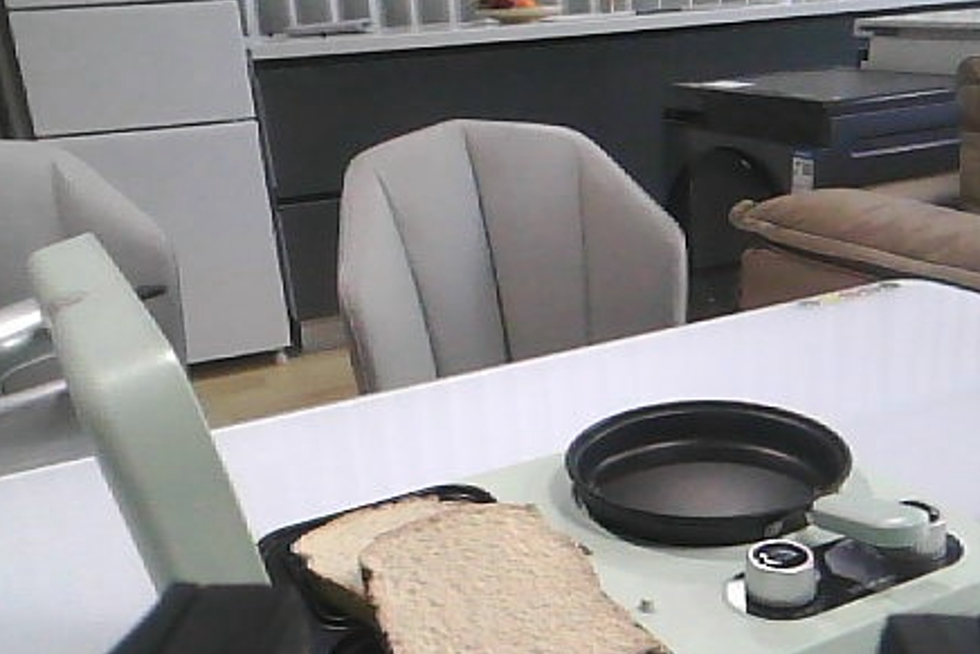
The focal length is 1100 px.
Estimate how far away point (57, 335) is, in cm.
37.8
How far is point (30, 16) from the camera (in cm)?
288.6
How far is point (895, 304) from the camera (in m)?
1.16
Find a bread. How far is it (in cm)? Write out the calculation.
Position in the image: (506, 634)
Endpoints: (386, 650), (599, 584)
Size in the image = √((599 - 386)² + (650 - 584)²) = 223 px
Actual size ≈ 9.9 cm
Distance from the camera = focal length · actual size / size in the image = 1100 · 9.9 / 223 = 48.8 cm
